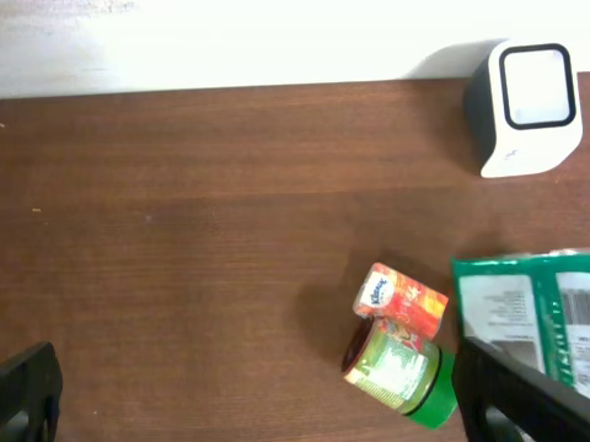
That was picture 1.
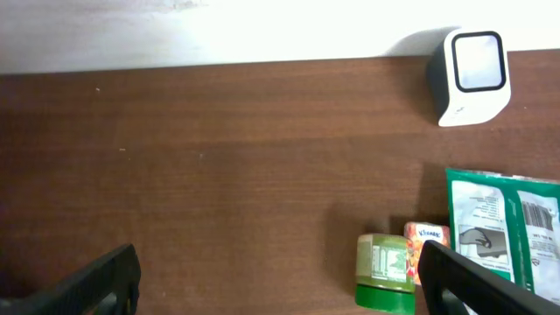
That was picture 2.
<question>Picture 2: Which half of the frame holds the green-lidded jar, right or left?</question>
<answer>right</answer>
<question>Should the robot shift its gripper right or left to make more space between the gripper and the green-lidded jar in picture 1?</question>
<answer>left</answer>
